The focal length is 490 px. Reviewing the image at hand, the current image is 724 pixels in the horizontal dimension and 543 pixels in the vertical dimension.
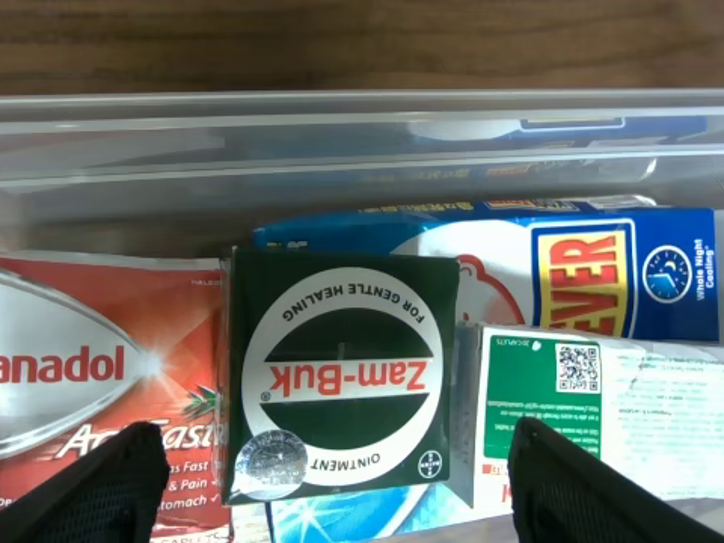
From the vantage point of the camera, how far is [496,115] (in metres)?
0.19

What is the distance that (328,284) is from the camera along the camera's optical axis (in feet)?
0.40

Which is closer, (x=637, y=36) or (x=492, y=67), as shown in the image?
(x=492, y=67)

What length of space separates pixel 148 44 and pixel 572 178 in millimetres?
170

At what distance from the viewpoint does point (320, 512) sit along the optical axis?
0.495 ft

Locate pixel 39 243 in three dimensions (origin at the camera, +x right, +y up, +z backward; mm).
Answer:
(-106, 9, -152)

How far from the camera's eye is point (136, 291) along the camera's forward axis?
5.02 inches

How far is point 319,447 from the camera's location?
0.12m

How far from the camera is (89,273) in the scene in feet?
0.41

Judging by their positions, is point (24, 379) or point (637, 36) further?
point (637, 36)

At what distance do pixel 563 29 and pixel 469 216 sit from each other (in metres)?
0.10

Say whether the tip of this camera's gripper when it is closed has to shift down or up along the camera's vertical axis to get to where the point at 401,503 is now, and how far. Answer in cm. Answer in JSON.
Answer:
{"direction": "down", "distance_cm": 4.0}

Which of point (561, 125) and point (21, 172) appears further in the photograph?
point (561, 125)

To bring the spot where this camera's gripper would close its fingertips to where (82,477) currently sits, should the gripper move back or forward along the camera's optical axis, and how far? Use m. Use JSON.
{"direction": "back", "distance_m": 0.028}

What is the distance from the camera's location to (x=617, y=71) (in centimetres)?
21.7

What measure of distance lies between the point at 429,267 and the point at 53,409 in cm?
10.4

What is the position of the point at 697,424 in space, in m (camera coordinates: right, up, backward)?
(0.098, -0.045, -0.150)

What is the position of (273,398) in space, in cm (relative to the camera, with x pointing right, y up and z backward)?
(-2.1, -3.0, -11.5)

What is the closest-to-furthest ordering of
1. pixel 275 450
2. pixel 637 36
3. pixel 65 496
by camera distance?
pixel 65 496
pixel 275 450
pixel 637 36

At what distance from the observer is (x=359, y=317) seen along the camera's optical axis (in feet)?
0.41

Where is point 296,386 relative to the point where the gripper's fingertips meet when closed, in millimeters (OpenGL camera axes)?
(-8, 6, -23)

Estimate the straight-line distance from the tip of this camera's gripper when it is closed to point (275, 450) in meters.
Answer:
0.03

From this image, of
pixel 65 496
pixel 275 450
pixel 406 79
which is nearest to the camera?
pixel 65 496

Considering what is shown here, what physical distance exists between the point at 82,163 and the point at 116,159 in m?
0.01

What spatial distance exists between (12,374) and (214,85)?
0.11 meters

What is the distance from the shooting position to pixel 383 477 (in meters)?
0.13

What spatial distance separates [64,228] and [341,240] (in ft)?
0.30
